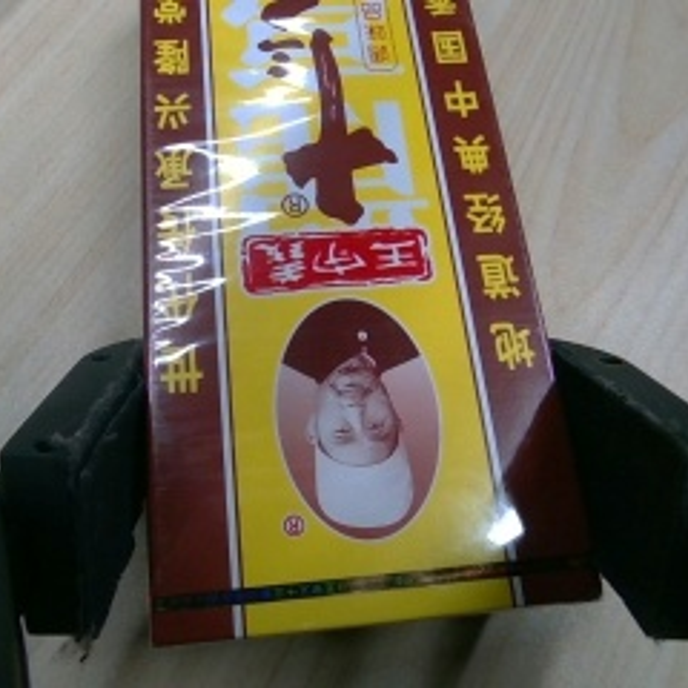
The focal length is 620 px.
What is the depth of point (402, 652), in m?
0.10
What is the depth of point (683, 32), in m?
0.14
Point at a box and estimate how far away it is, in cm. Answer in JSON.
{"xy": [365, 494], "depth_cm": 7.4}
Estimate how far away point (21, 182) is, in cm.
12.3
